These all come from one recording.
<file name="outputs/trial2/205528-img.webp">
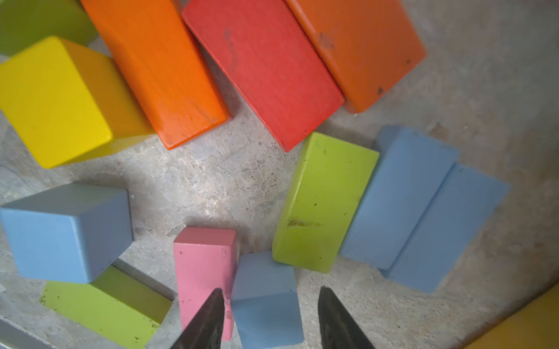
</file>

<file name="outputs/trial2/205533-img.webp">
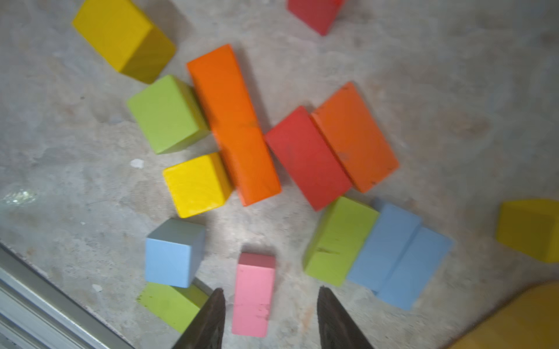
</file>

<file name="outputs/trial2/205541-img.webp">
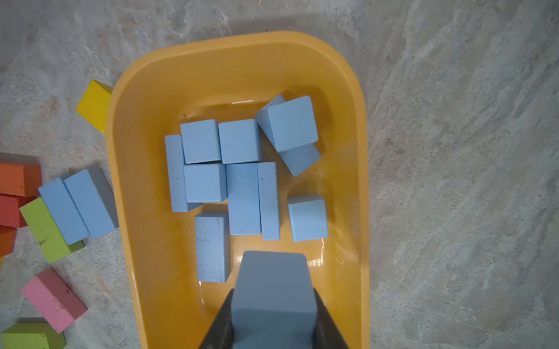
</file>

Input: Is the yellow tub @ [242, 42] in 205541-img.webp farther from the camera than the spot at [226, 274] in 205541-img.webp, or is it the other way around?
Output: The spot at [226, 274] in 205541-img.webp is the farther one.
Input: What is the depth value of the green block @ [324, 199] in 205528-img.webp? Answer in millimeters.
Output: Looks like 89 mm.
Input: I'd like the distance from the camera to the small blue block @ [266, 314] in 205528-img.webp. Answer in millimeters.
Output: Its depth is about 88 mm.
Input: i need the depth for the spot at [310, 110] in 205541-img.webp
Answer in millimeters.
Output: About 132 mm from the camera.
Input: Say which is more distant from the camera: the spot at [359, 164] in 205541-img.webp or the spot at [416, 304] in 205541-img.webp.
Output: That would be the spot at [416, 304] in 205541-img.webp.
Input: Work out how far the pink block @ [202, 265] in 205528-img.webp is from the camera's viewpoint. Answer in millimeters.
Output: Looks like 97 mm.
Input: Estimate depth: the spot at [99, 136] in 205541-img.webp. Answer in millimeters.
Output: Its depth is about 199 mm.
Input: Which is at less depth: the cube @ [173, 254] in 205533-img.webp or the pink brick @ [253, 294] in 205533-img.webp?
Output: The cube, by the look of it.
